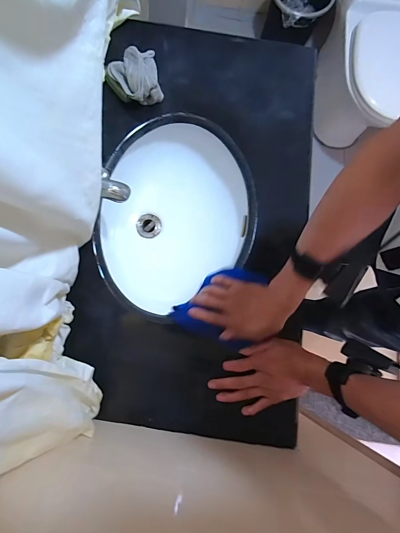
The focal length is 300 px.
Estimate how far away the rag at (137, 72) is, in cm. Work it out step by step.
Edges: (134, 46), (134, 102)
Physical size ≈ 11.5 cm
Apparent size = 102 - 46 = 56 px
Distance from the camera = focal length * physical size / apparent size = 300 * 11.5 / 56 = 61.6 cm
